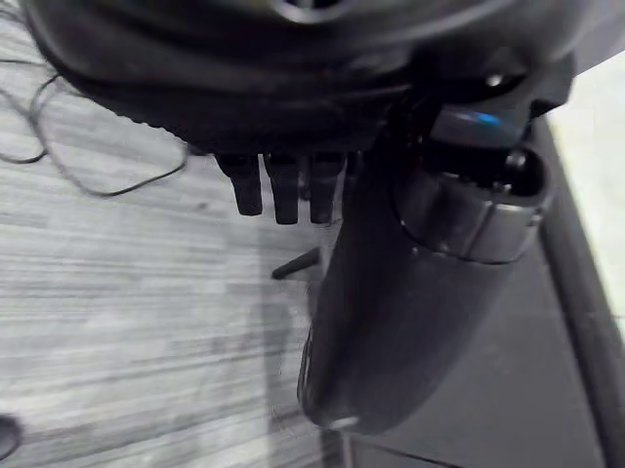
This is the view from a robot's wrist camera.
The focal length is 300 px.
Of point 151,406 and point 213,235, the one farther from the camera is point 213,235.
When point 513,120 and point 69,358 are compared by camera distance, the farther is point 69,358.
Along the camera's viewing axis, point 278,416 is 68.9cm out.
The range from the camera to point 147,391 is 55.1cm.
The depth of point 232,280 is 71.5cm.
The Euclidean distance from point 513,120 to point 278,416 measures 77.9cm.
